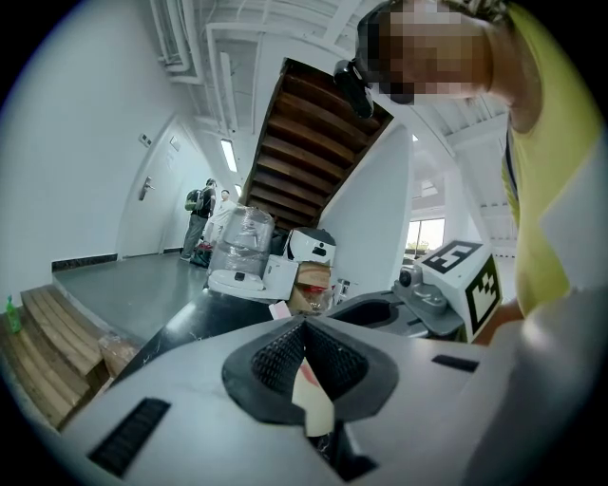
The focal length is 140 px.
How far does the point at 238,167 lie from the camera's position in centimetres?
350.5

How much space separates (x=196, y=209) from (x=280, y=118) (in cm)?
222.0

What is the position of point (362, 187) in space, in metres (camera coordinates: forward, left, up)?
(1.700, -0.758, 0.727)

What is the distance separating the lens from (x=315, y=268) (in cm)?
131.4

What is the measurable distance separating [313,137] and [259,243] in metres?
1.425

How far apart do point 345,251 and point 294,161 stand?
4.564ft

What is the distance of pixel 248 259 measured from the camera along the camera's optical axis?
1446mm

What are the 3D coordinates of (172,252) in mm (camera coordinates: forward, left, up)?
(2402, 2761, -174)

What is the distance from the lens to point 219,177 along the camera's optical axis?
3696mm

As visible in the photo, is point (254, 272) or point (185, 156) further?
point (185, 156)

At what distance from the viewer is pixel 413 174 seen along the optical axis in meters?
1.076

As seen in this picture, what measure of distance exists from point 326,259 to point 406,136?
5.363 ft

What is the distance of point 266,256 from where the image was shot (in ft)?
4.985

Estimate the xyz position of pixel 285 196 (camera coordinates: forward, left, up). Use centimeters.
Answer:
(234.7, 30.4, 79.5)

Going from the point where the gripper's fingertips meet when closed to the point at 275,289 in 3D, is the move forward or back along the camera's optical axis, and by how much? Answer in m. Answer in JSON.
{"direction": "forward", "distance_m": 1.046}

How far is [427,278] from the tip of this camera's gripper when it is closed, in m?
0.131

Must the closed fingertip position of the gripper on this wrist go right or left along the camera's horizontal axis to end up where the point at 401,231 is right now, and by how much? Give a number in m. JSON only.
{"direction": "right", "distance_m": 0.785}

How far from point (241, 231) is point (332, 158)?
1492mm

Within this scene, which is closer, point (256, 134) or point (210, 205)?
point (256, 134)

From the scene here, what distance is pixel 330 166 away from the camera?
5.992ft

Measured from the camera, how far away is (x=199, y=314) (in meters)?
0.317

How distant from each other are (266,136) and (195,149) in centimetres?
171.3

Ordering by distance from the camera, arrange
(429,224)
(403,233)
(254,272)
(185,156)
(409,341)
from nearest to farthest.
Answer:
(409,341)
(403,233)
(254,272)
(185,156)
(429,224)

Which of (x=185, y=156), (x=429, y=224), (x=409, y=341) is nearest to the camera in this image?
(x=409, y=341)

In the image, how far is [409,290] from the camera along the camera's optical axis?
13.7 centimetres

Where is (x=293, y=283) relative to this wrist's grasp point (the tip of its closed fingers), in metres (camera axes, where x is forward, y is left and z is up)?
(1.100, 0.098, -0.289)
